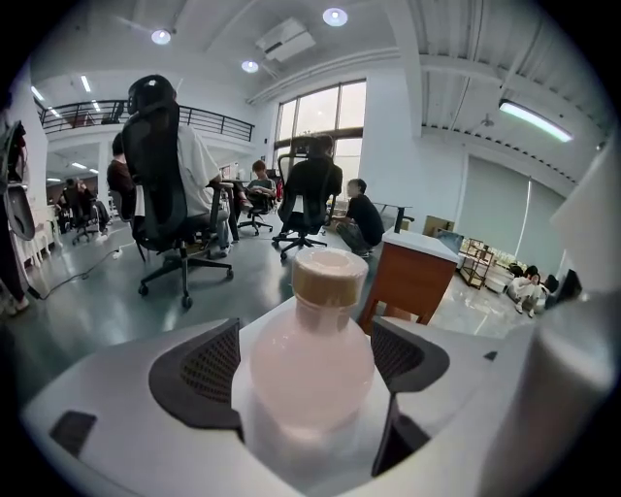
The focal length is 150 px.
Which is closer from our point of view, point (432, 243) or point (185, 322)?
point (185, 322)

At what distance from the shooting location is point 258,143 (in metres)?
5.050

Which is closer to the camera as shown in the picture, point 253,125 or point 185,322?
point 185,322

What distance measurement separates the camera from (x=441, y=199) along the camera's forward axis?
2357 millimetres

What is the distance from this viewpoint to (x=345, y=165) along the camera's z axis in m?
3.763

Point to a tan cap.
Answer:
(329, 277)

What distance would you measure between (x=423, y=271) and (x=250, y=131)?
7369 millimetres

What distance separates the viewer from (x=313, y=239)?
7.249ft

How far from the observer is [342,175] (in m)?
1.297

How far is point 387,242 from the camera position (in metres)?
0.717

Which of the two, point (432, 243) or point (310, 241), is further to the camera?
point (310, 241)

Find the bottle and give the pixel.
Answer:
(312, 360)

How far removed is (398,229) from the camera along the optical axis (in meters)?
0.913

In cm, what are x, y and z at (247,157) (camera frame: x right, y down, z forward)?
(-268.9, -397.9, 552.3)

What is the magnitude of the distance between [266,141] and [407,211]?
5.467 meters

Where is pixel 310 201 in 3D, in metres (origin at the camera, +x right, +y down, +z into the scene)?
(0.005, -0.438, 1.317)

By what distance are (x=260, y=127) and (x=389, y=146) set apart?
510.4 cm

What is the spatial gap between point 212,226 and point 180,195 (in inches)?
10.32

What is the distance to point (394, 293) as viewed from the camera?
750 millimetres
